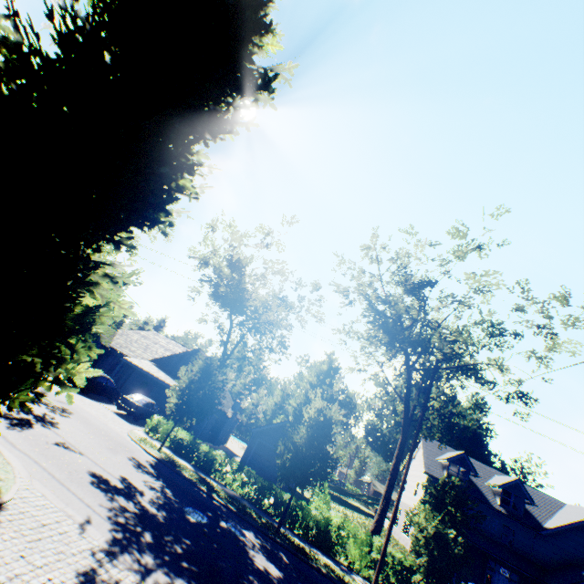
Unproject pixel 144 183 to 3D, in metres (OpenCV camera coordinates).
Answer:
(-3.24, -2.38, 6.43)

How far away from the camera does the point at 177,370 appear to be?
3238cm

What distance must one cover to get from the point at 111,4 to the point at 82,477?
13003mm

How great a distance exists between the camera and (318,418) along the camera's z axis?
16.4m

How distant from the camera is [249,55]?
7316 millimetres

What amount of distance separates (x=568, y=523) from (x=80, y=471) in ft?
130

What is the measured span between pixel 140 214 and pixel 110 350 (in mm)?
34183

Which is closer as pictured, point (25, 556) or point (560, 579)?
point (25, 556)

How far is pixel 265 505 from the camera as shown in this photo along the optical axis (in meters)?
17.5

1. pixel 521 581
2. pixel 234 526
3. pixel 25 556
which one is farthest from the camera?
pixel 521 581

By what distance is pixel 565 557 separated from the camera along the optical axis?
85.4 ft

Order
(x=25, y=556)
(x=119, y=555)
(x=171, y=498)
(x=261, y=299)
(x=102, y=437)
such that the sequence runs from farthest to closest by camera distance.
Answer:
(x=261, y=299) → (x=102, y=437) → (x=171, y=498) → (x=119, y=555) → (x=25, y=556)

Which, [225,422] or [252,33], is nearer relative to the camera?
[252,33]

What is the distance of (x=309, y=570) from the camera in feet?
42.0

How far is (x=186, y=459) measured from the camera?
19.2 meters

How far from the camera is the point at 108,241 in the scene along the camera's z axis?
20.2ft

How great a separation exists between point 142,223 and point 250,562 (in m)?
12.0

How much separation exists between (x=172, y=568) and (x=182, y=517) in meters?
3.49

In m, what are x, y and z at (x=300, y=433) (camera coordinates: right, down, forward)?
(0.50, 8.15, 16.77)

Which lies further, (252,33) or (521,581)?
(521,581)

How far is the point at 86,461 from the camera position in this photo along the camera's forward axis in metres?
11.0

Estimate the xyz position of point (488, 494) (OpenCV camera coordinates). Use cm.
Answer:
(1982, 2038, 2944)

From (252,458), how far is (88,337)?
2657cm
